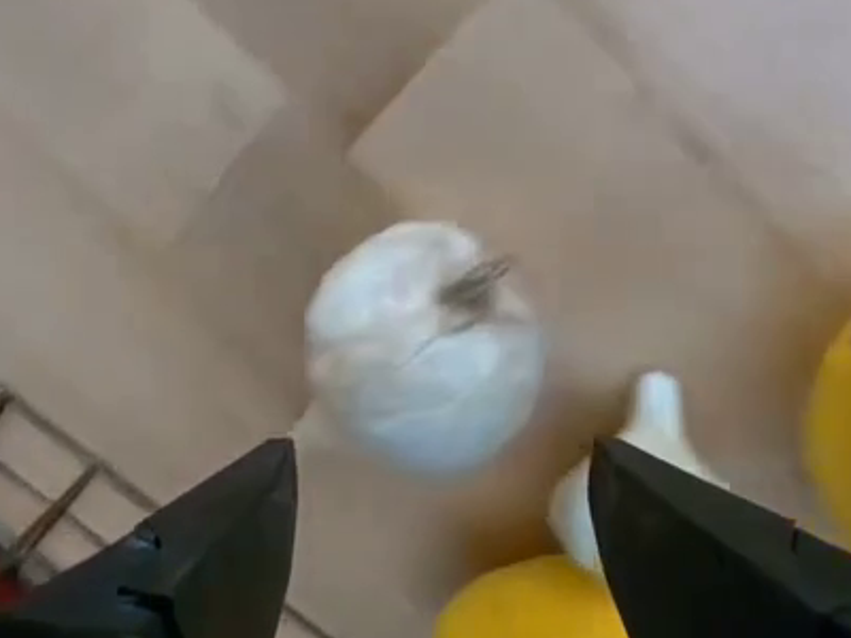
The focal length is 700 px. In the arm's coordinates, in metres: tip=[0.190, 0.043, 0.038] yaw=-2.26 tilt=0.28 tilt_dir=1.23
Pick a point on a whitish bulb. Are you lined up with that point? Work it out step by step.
Whitish bulb: pixel (422, 371)
Spot straight below the gripper: (488, 365)
Offset right in the picture ~ -0.007 m
Offset up in the picture ~ 0.012 m
Picture right, in the arm's axes = (cos(yaw), sin(yaw)) = (cos(-2.26), sin(-2.26)) = (-0.636, -0.772)
Picture up, in the arm's axes = (-sin(yaw), cos(yaw)) = (0.772, -0.636)
Move = offset right * picture right + offset up * picture up = -0.007 * (-0.636, -0.772) + 0.012 * (0.772, -0.636) = (0.014, -0.002) m
Goal = tip + move = (0.190, 0.043) + (0.014, -0.002) = (0.204, 0.041) m
Length of the move = sqrt(0.014**2 + (-0.002)**2) = 0.014 m
Lined up (within 0.02 m)? 0.014 < 0.02, so yes
